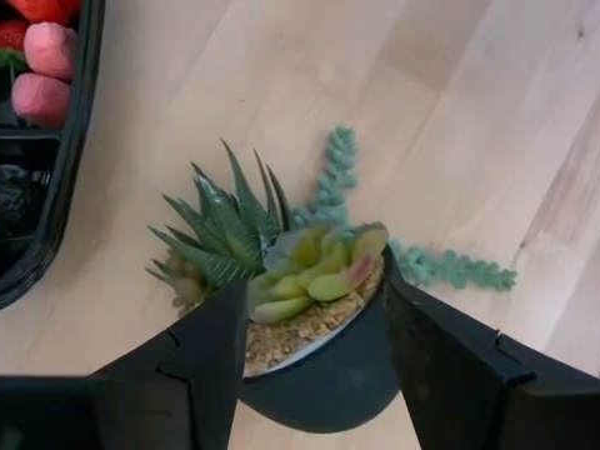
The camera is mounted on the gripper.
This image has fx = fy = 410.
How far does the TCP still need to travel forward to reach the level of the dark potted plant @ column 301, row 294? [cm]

4.3 cm

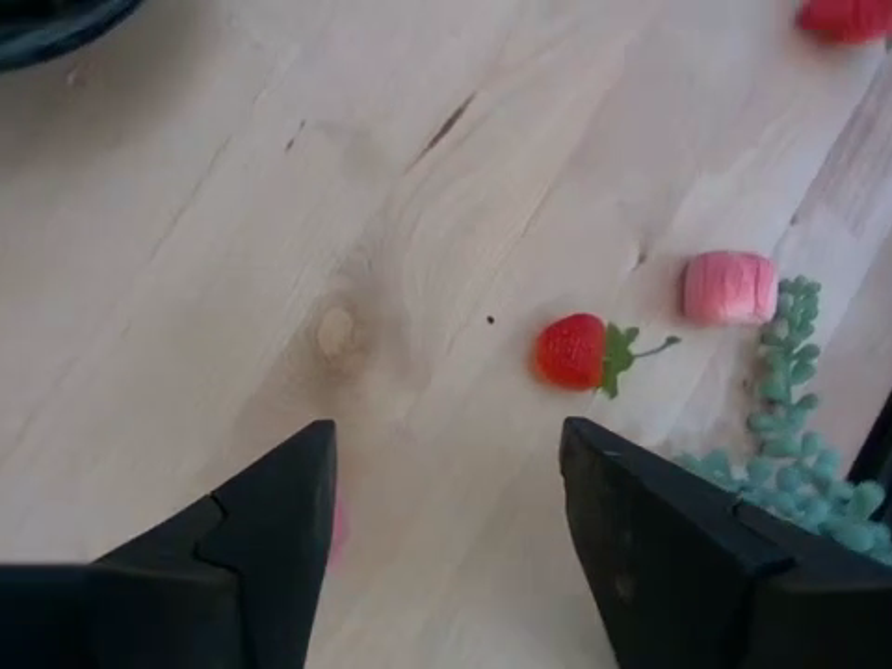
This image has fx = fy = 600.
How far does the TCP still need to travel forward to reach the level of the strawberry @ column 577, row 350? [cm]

9.6 cm

